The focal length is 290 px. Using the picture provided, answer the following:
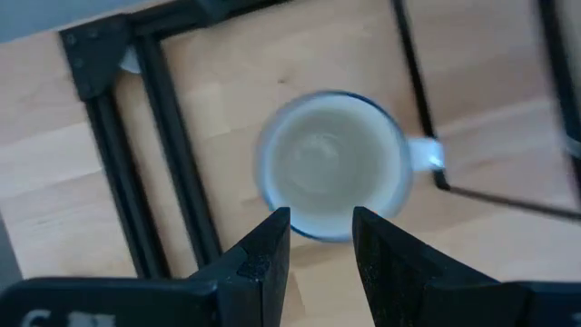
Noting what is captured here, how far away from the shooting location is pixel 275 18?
26.8cm

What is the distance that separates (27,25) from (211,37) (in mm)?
171

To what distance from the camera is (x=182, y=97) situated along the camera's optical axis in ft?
0.892

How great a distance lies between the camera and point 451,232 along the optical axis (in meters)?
0.277

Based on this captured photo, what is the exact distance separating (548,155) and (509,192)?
49 millimetres

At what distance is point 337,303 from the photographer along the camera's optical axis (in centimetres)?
28.1

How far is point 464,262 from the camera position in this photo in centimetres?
27.9

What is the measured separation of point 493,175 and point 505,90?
0.080m

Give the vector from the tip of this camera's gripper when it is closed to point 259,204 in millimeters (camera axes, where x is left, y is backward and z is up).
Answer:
(42, -167, -17)

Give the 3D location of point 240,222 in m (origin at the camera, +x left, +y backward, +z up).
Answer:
(0.050, -0.277, -0.053)

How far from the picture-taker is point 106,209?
0.888 feet

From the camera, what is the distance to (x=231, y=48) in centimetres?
26.9

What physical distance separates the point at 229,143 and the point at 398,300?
228 mm

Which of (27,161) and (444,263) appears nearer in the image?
(444,263)

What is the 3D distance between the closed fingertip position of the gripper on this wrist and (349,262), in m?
0.189

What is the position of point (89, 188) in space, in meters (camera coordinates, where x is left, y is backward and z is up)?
(0.190, -0.271, -0.020)

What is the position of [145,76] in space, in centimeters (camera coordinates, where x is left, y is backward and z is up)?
(13.0, -25.7, 7.9)

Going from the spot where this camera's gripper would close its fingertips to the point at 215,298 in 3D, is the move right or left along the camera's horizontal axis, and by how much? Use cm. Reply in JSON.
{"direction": "left", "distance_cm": 1.9}

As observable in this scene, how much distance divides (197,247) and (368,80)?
0.218 meters

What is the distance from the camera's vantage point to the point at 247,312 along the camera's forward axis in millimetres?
48

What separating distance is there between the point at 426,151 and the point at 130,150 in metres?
0.275

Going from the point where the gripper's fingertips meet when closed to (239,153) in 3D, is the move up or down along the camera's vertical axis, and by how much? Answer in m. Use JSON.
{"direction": "up", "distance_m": 0.032}

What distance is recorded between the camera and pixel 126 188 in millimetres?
265

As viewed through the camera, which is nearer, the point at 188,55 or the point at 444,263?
the point at 444,263
